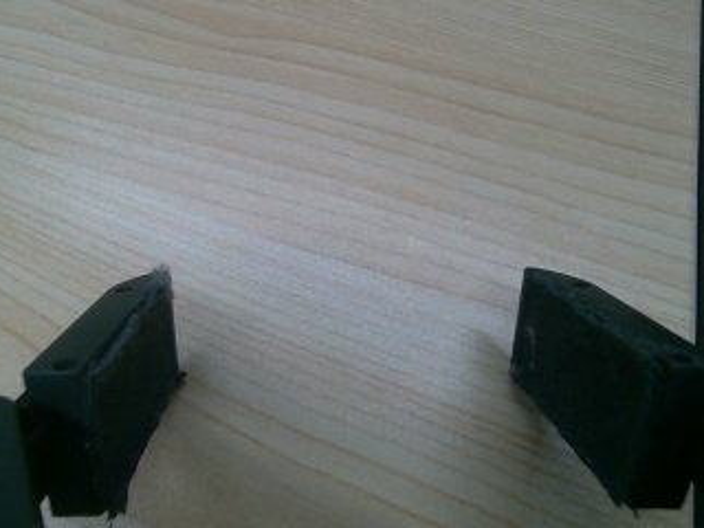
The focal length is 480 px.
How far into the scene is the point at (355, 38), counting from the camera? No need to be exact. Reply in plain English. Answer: Measured from the camera, the point at (355, 38) is 0.16 meters away.
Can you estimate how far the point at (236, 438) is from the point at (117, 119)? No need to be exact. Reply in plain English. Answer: A straight line from the point at (117, 119) to the point at (236, 438) would be 0.10 meters long.
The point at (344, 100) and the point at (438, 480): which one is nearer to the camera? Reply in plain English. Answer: Of the point at (344, 100) and the point at (438, 480), nearest the camera position is the point at (438, 480).
